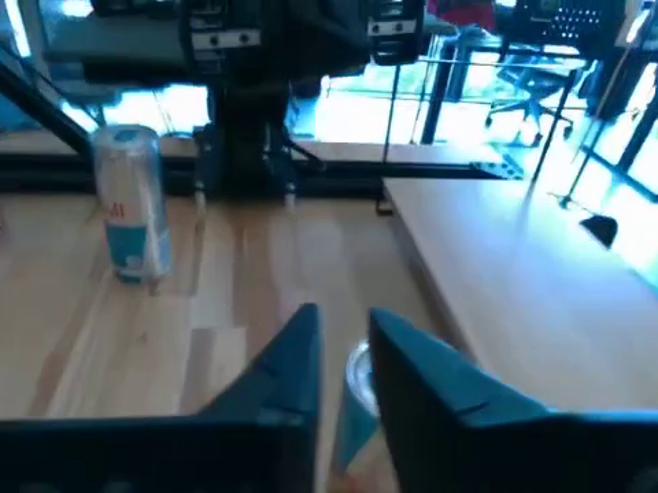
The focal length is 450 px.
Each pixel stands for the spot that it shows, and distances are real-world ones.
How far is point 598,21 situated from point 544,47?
234 millimetres

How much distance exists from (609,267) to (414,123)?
8.036 ft

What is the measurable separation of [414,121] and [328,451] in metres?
2.67

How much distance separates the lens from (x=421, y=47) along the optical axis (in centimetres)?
34.7

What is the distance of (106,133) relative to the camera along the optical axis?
343mm

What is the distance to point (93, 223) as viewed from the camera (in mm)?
472

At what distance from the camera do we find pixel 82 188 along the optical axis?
1.692 ft

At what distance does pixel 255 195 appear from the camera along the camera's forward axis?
1.789 feet

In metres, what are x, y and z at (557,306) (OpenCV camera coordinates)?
(0.188, 0.049, 0.373)

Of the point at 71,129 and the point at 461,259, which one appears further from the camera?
the point at 71,129

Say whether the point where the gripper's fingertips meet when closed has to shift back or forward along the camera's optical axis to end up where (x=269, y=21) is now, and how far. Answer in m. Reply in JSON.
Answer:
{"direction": "forward", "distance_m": 0.176}

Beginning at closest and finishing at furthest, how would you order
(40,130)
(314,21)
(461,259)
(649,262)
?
(314,21) → (461,259) → (40,130) → (649,262)

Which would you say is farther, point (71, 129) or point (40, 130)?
point (40, 130)

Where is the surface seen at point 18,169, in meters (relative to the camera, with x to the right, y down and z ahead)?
(-0.375, -0.093, 0.518)

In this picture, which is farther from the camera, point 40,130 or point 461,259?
point 40,130

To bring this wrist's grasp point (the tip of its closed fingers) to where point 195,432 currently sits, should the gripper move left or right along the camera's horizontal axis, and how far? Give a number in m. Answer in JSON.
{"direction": "left", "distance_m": 0.017}

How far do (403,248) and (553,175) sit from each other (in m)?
2.67

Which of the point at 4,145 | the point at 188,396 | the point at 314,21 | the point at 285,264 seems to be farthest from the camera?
the point at 4,145

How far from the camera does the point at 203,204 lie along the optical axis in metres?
0.52

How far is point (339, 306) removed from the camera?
16.18 inches

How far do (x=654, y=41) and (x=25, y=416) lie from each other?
295.9cm

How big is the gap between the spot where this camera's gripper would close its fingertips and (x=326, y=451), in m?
0.22

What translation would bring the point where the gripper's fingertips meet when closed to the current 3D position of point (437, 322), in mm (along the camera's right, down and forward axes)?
(92, 50, 298)

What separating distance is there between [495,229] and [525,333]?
14.9 cm

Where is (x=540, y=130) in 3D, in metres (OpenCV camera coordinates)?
(1.609, -0.881, 3.431)

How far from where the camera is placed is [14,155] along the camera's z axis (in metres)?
0.53

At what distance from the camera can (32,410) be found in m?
0.29
